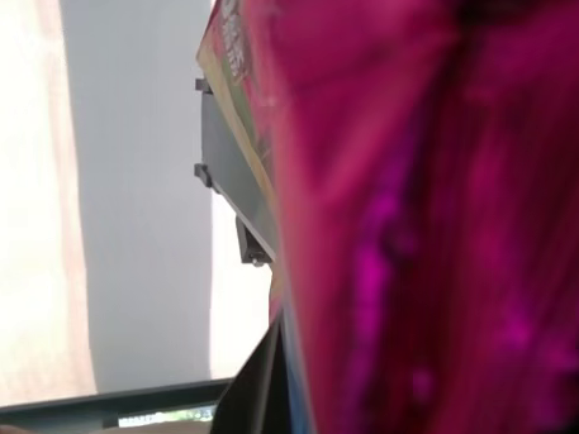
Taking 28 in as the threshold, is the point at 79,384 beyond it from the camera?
yep
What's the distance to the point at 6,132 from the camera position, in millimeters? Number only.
809
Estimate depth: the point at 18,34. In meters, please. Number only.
0.76
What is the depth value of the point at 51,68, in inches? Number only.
31
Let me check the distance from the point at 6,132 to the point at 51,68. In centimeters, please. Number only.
12
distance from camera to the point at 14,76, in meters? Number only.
0.78
